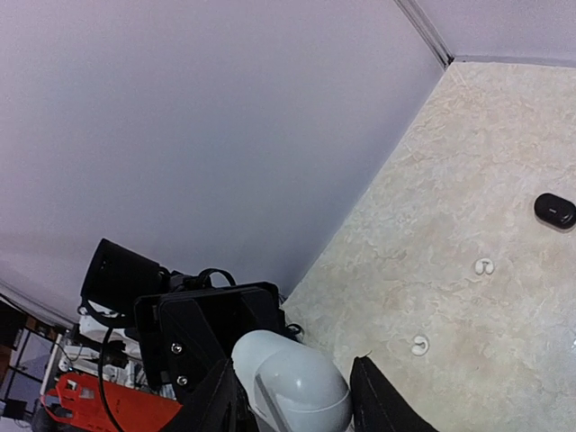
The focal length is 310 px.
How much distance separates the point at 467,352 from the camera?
320 mm

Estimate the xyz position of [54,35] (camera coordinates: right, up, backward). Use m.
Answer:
(-0.403, 0.308, -0.355)

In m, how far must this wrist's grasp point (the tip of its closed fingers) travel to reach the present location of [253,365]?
0.013

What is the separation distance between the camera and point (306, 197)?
0.649 m

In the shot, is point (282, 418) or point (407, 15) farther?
point (407, 15)

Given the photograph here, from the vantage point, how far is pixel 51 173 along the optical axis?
436 millimetres

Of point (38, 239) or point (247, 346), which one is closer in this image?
point (247, 346)

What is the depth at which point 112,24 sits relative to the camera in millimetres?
393

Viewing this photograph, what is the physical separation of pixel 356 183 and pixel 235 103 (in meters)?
0.324

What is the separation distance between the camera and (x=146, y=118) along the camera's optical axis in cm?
47.7

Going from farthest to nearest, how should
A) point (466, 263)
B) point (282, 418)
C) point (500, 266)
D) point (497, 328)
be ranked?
point (466, 263) → point (500, 266) → point (497, 328) → point (282, 418)

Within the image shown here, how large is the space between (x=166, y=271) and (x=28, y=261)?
1.478 ft

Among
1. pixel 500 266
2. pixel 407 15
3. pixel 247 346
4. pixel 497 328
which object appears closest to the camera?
pixel 247 346

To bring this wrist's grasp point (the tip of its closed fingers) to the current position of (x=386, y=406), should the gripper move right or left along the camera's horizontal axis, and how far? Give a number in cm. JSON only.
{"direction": "right", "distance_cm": 2.3}

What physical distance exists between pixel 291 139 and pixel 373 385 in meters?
0.555

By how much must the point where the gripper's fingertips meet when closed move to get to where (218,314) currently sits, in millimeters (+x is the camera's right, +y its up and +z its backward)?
(-46, -10, -89)

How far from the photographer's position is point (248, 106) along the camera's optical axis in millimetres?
540

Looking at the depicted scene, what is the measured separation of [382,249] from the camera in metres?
0.523

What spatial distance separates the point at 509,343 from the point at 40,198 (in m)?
0.767

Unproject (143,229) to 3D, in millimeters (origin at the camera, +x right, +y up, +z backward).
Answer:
(-278, -29, -542)

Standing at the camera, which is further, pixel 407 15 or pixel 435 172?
pixel 407 15

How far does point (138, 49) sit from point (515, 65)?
715mm

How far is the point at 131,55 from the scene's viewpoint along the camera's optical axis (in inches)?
16.84

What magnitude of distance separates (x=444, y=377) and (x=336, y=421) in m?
0.348

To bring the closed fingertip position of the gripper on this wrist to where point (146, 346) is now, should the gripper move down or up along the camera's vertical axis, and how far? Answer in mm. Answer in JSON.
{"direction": "down", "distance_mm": 31}

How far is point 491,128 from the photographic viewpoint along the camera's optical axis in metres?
0.449

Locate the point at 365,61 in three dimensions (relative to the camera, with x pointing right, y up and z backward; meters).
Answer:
(0.164, 0.330, -0.592)
